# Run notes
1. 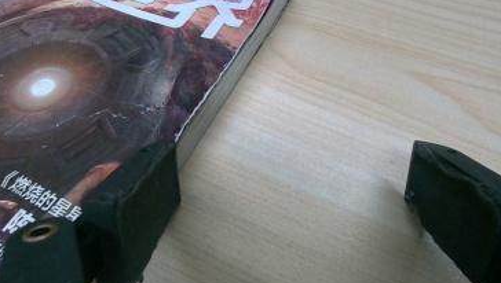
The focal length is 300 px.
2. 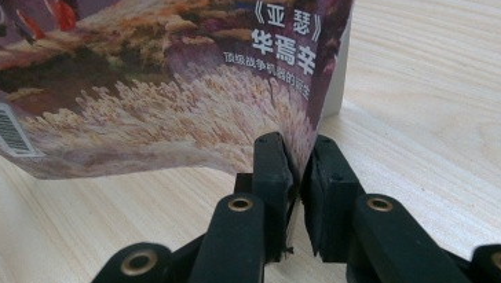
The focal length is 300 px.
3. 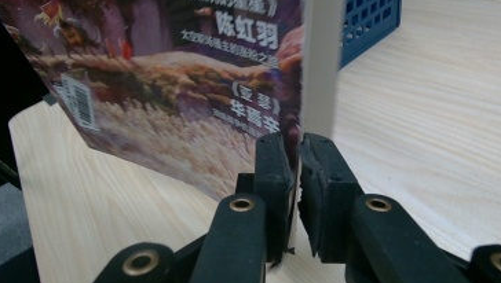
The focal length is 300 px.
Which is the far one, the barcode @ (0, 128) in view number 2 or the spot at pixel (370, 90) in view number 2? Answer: the spot at pixel (370, 90) in view number 2
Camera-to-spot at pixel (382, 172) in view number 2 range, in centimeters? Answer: 14.4cm
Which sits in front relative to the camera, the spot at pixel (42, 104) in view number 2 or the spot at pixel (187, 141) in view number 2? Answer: the spot at pixel (42, 104) in view number 2
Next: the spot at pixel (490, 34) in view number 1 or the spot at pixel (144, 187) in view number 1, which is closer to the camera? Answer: the spot at pixel (144, 187) in view number 1
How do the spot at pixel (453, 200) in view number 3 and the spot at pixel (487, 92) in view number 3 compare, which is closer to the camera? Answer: the spot at pixel (453, 200) in view number 3
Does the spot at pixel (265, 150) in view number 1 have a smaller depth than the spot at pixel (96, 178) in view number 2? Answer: yes
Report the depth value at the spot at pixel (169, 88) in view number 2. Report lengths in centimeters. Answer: 11.1cm
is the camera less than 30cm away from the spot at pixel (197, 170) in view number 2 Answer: yes
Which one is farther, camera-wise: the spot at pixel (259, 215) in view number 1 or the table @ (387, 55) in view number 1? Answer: the table @ (387, 55) in view number 1
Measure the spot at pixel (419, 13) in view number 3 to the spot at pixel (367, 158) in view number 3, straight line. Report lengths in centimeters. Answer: 28.8cm
